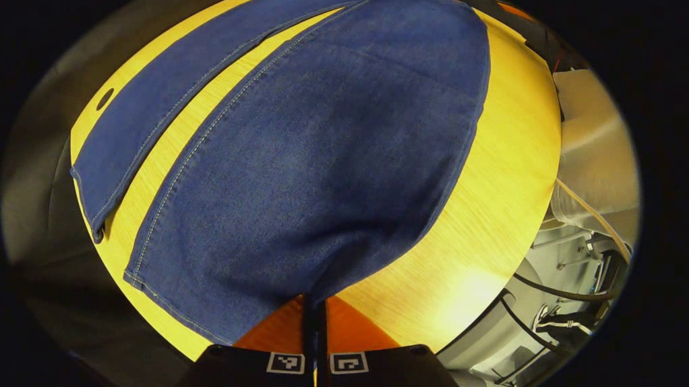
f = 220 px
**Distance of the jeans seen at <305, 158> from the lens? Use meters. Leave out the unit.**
0.128

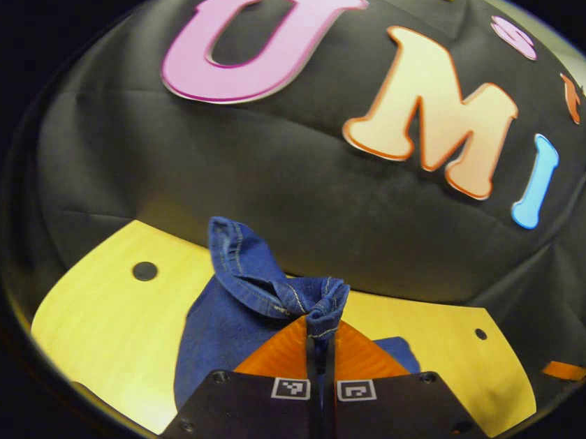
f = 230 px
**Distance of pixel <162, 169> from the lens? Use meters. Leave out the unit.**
0.395

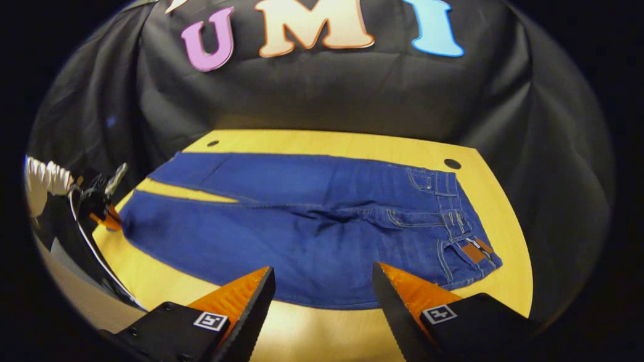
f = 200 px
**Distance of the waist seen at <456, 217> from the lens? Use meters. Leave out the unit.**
0.302

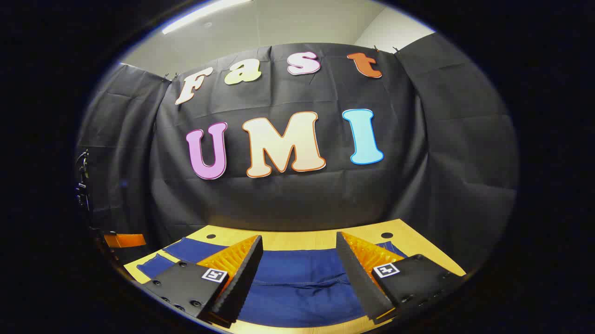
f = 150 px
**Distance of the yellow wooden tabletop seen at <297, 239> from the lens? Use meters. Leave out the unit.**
0.653

